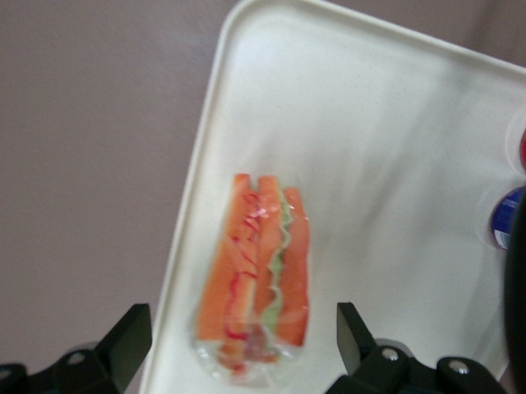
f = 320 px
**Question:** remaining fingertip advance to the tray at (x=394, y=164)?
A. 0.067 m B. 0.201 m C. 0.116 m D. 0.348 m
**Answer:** A

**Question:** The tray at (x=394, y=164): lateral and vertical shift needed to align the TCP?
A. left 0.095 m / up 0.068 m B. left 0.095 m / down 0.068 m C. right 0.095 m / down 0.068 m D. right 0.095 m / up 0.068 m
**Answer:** D

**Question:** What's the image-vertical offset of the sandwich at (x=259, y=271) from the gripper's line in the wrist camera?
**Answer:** up 0.020 m

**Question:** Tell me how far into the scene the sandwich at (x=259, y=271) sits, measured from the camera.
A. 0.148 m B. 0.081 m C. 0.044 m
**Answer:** A

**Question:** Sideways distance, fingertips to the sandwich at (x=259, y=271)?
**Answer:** right 0.006 m

